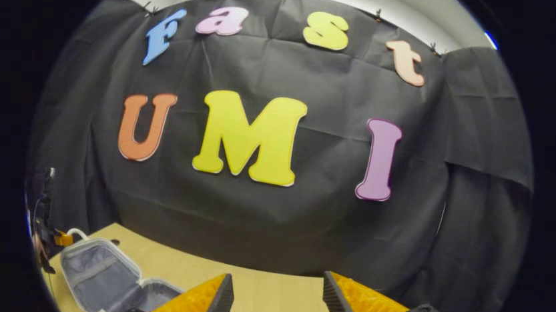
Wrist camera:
Please determine how far apart point column 385, row 184 and the black cloth wall at column 278, row 224 are. (in m) Number only. 0.443
What is the distance between the camera and the black cloth wall at column 278, row 224 (m)? Number only. 0.753
Can you estimate how far point column 310, row 71 is from point column 318, row 223 (m)? Number only. 0.666
Distance of point column 344, row 201 from the lens (m)? Number only. 0.759
At what distance from the camera does point column 199, row 186 appear (m)? Number only. 0.764
I want to know how far point column 385, row 184 is from the camera. (in m) Number only. 0.761
Not the pixel distance, the real one: how far is point column 348, row 169 from point column 344, row 201 (m)? Number only. 0.133
